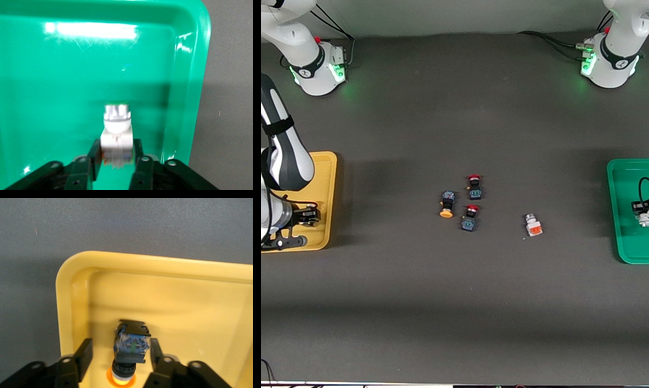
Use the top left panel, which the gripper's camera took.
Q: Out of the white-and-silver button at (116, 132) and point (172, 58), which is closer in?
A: the white-and-silver button at (116, 132)
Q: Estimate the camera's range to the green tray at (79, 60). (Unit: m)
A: 0.177 metres
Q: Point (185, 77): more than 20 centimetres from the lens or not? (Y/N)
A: N
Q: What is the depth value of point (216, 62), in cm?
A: 17.5 centimetres
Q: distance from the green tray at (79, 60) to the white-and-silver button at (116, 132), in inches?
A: 3.7 inches
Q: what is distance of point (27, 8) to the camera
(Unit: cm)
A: 15.7 centimetres
